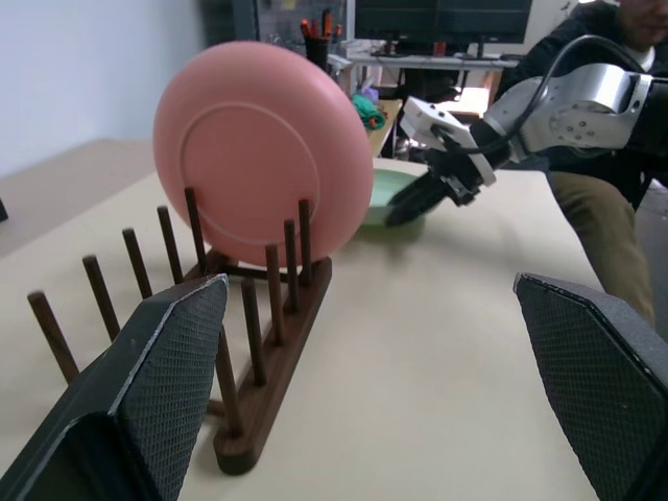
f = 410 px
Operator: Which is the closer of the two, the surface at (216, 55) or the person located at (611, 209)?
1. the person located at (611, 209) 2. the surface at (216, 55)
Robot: 2. the surface at (216, 55)
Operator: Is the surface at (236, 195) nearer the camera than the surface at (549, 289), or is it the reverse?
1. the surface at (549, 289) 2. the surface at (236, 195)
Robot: 1. the surface at (549, 289)
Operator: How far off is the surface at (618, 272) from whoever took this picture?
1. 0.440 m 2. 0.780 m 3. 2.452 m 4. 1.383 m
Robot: 2. 0.780 m
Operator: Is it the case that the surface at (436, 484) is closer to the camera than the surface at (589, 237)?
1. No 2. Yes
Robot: 2. Yes
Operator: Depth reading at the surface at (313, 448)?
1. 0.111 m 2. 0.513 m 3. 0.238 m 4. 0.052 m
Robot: 3. 0.238 m
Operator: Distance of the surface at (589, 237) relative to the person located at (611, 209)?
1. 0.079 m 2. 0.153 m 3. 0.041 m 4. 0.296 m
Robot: 1. 0.079 m
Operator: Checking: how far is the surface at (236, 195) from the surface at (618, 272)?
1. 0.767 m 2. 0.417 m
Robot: 1. 0.767 m
